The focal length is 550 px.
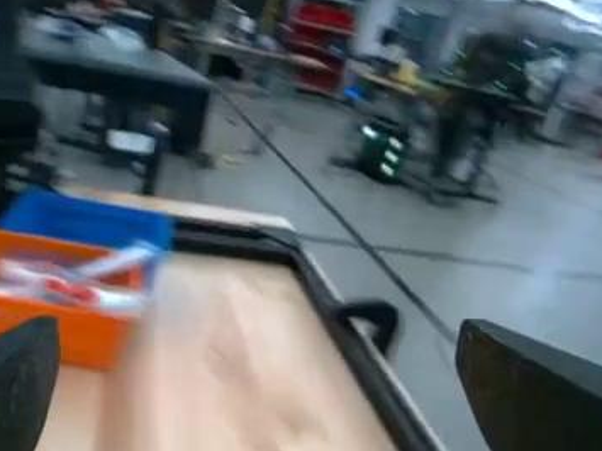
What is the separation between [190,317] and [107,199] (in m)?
0.296

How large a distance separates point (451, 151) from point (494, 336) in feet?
16.891

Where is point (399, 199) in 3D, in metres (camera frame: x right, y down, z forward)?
(0.780, -0.212, 4.736)

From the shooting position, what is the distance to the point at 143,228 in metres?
0.579

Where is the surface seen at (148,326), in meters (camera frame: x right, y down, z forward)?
(-0.139, 0.092, 0.486)

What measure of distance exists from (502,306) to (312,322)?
282.9cm

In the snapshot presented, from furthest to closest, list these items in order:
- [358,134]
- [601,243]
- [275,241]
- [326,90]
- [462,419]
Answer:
[326,90] → [358,134] → [601,243] → [462,419] → [275,241]

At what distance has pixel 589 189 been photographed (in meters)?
5.854

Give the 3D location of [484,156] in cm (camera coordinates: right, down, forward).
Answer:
(152.3, -57.9, 503.7)

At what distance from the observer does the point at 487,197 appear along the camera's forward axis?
537.1 centimetres

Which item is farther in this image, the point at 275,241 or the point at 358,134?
the point at 358,134

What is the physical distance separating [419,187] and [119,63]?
432.6cm

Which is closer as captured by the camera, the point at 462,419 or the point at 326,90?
the point at 462,419

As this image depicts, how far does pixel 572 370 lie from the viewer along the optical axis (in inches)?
3.46

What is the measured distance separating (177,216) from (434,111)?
185.88 inches

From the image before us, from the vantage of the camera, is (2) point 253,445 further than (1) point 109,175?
No

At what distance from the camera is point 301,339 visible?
0.541m

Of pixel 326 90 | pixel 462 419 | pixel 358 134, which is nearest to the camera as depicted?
pixel 462 419

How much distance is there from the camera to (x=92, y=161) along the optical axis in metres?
3.383

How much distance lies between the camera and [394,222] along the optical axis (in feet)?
13.371

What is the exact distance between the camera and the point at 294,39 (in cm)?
583.3

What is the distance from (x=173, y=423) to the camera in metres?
0.380

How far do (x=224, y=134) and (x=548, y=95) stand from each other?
10.267ft
